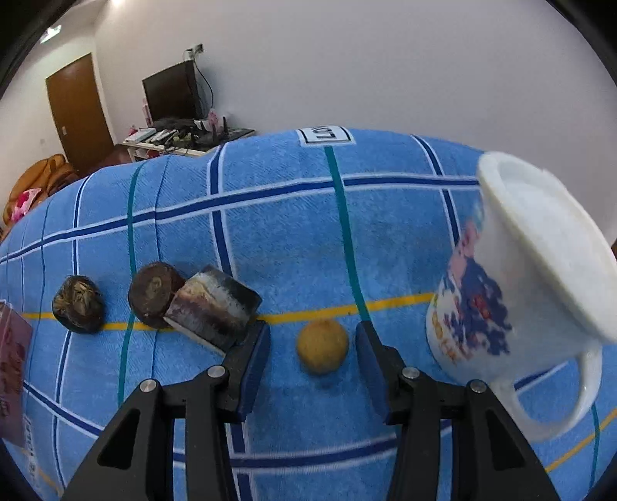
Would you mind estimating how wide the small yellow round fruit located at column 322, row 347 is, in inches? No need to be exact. 1 in.
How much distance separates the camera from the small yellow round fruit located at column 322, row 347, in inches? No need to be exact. 4 in.
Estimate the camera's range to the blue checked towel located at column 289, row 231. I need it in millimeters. 142 mm.
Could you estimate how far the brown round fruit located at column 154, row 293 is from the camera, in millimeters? 115 mm.
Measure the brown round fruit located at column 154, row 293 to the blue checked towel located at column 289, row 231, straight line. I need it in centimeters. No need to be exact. 9 cm.
